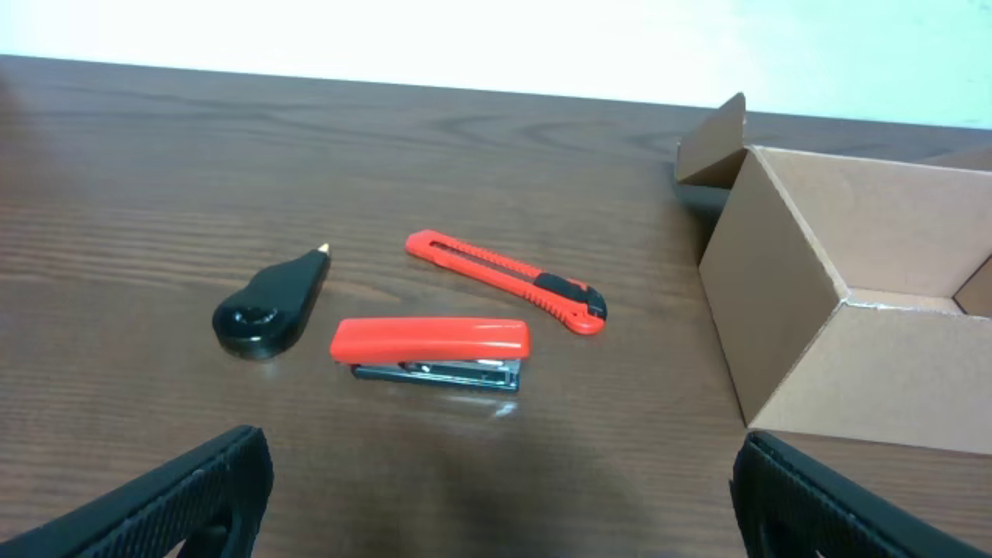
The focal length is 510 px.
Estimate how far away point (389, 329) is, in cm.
26.2
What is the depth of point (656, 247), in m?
0.386
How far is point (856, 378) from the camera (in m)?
0.246
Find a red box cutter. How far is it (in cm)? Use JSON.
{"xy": [566, 296], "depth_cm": 31.9}
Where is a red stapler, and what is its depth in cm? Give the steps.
Position in the image: (450, 351)
Opposite edges: (334, 339), (525, 357)
Span in pixels = √((525 − 334)² + (357 − 339)²) = 192 px
Physical span ≈ 10.0 cm
Distance = focal length × physical span / span in pixels = 510 × 10.0 / 192 = 26.6 cm
